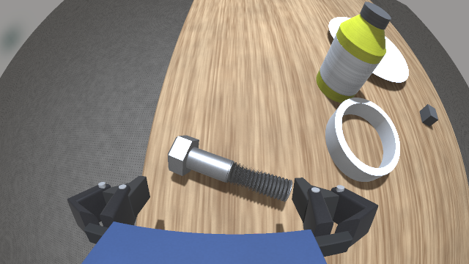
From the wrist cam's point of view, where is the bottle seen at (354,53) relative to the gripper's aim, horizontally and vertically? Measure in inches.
Right: 4.9 inches, then up: 3.8 inches.
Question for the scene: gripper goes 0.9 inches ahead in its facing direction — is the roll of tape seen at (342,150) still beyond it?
Yes.
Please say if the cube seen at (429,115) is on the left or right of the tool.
Right.
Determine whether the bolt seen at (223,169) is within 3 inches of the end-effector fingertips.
Yes.
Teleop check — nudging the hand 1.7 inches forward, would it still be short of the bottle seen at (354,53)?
Yes.
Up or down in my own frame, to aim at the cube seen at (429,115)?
Up.
